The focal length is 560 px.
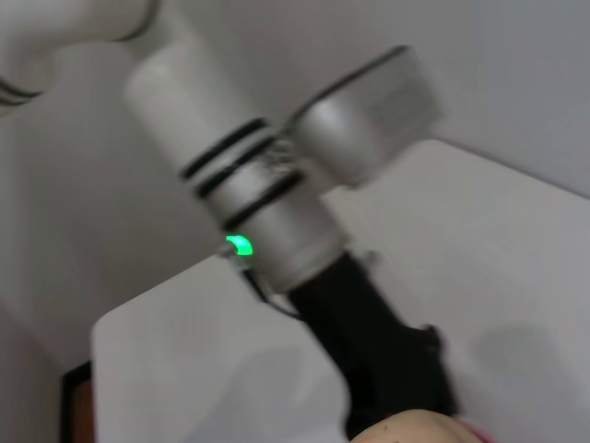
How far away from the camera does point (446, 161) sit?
80.8 cm

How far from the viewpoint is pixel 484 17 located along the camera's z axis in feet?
1.992

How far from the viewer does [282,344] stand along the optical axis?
0.611 m

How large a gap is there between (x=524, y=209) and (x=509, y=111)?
0.120 metres

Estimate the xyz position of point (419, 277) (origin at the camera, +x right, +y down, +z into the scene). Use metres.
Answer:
(0.130, 0.060, 0.615)

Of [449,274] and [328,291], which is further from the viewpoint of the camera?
[449,274]

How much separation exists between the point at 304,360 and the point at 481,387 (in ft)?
0.600

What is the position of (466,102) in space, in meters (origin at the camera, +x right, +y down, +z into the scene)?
(0.219, -0.158, 0.741)

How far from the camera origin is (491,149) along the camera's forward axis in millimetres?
752

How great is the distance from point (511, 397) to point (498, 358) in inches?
1.70

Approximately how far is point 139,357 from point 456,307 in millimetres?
386

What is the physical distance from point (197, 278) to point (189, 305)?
0.195 ft

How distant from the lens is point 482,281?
57.5cm

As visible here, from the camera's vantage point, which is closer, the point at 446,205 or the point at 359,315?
the point at 359,315

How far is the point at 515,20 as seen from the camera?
564 millimetres

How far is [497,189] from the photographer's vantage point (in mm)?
703

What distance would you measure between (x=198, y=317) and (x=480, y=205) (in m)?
0.380

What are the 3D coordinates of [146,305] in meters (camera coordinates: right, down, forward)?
(-0.218, 0.117, 0.788)

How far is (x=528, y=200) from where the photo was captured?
0.659 m

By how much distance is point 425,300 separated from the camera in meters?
0.581

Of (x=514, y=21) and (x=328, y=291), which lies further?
(x=514, y=21)
